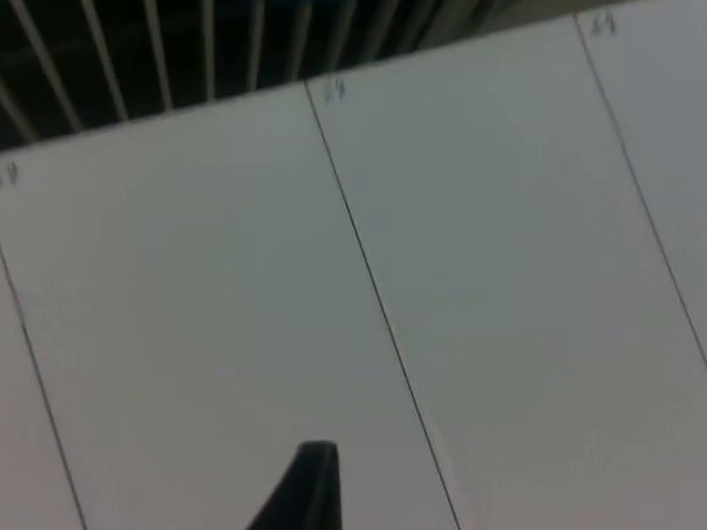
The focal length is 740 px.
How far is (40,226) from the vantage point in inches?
33.70

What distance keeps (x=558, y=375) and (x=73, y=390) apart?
0.57 meters

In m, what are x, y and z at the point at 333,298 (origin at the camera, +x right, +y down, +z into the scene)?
(-0.024, 0.040, 0.890)

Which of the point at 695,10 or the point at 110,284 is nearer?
the point at 110,284

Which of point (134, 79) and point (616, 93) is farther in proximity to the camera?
point (134, 79)

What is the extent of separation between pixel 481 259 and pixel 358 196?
0.17m

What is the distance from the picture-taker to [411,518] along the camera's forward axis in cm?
83.5

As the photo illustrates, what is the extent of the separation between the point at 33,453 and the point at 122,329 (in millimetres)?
157

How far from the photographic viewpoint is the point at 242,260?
883 mm

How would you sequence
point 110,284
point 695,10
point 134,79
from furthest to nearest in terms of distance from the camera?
point 134,79 → point 695,10 → point 110,284

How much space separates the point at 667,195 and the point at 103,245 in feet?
2.38

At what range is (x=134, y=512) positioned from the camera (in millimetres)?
795

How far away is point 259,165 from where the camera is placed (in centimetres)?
92.2

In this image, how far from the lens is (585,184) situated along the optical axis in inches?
38.96

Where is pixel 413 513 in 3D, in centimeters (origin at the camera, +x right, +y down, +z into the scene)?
(6.8, 28.2, 83.7)

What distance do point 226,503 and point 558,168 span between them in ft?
1.95

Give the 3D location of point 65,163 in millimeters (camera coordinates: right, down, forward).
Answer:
(-337, -118, 882)

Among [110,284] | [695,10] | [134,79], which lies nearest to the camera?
[110,284]

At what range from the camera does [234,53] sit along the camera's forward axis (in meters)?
2.02

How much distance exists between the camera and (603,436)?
906 mm

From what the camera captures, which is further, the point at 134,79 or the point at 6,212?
the point at 134,79

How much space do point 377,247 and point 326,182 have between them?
0.342ft

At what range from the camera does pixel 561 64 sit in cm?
103.7
